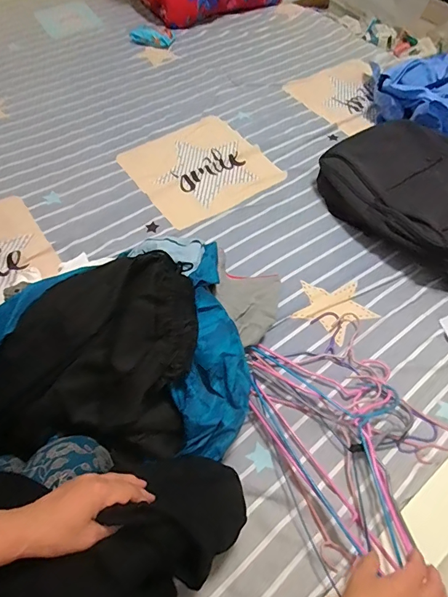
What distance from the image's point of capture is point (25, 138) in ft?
3.611

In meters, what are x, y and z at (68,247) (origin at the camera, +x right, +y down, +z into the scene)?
(-0.346, -0.113, 0.895)

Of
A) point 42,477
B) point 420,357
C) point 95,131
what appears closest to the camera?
point 42,477

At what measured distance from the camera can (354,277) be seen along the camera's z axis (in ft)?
2.825

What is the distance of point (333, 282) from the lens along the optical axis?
85.3cm

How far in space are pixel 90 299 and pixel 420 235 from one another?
65.5cm

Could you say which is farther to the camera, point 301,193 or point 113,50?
point 113,50

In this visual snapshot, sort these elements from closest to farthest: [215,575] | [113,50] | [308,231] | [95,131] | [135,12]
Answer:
[215,575] < [308,231] < [95,131] < [113,50] < [135,12]

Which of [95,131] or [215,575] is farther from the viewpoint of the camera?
[95,131]

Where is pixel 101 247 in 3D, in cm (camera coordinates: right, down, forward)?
(-27.3, -11.4, 89.9)

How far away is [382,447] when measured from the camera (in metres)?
0.653

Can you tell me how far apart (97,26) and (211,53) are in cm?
51.9

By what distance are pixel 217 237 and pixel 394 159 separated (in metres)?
0.465

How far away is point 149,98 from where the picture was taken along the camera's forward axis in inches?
48.89

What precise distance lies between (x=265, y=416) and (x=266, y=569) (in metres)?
0.216

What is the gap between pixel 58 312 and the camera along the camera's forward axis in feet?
2.110

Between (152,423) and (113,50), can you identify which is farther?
(113,50)

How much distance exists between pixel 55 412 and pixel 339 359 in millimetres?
497

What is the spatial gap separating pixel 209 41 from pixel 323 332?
1.189 metres

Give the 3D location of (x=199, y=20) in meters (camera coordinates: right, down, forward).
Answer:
(-0.090, -1.027, 1.486)

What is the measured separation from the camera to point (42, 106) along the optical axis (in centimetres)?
119.5

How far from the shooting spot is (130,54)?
1.354 m

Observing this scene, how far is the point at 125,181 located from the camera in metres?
1.017
